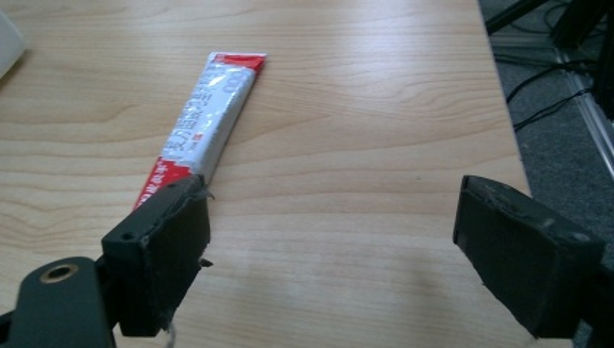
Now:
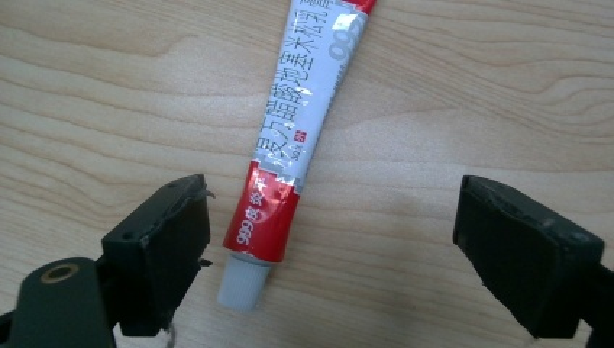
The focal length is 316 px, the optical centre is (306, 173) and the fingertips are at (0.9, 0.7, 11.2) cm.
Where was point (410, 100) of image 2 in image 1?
[294, 116]
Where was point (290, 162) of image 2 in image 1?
[188, 153]
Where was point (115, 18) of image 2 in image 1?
[79, 105]
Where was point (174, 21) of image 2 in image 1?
[121, 99]
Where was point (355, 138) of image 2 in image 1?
[253, 147]
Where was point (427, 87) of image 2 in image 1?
[307, 107]
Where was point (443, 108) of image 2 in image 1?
[321, 117]
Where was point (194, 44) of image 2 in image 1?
[134, 110]
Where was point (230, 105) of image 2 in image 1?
[156, 141]
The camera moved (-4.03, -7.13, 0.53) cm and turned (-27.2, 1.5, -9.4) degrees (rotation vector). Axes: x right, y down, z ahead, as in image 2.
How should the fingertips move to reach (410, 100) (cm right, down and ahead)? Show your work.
In image 1: (294, 116)
Lens distortion: small
Corrected for the turn = (294, 116) rotated by (27.2, -1.5, 9.4) degrees = (308, -71)
Disparity in y = -71 − 100 = -171 px
Pixels from centre = -71 − 173 = -244 px
Depth = (focal length × move down − pixels from centre × move ahead) / disparity = (316 × (-7.13) − (-244) × 0.53) / (-171) = (-2253.08 − (-129.32)) / (-171) = -2123.76 / (-171) = 12.4 cm
Right of the camera = (x − centre x) × depth / focal length = (410 − 306) × 12.4 / 316 = 4.1 cm
Down from the camera = (y − centre y) × depth / focal length = (100 − 173) × 12.4 / 316 = -2.9 cm
Offset = (right, down, depth) − fingertips = (4.1, -2.9, 12.4) − (0.9, 0.7, 11.2) = (3.2, -3.6, 1.2) cm
Is that point where the fingertips would close? no
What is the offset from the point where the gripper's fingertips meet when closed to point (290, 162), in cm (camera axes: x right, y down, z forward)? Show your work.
In image 1: (188, 153)
Lens distortion: small
Corrected for the turn = (188, 153) rotated by (27.2, -1.5, 9.4) degrees = (176, -42)
Disparity in y = -42 − 162 = -204 px
Pixels from centre = -42 − 173 = -215 px
Depth = (focal length × move down − pixels from centre × move ahead) / disparity = (316 × (-7.13) − (-215) × 0.53) / (-204) = (-2253.08 − (-113.95)) / (-204) = -2139.13 / (-204) = 10.5 cm
Right of the camera = (x − centre x) × depth / focal length = (290 − 306) × 10.5 / 316 = -0.5 cm
Down from the camera = (y − centre y) × depth / focal length = (162 − 173) × 10.5 / 316 = -0.4 cm
Offset = (right, down, depth) − fingertips = (-0.5, -0.4, 10.5) − (0.9, 0.7, 11.2) = (-1.4, -1.1, -0.7) cm
Is that point where the fingertips would close? maybe
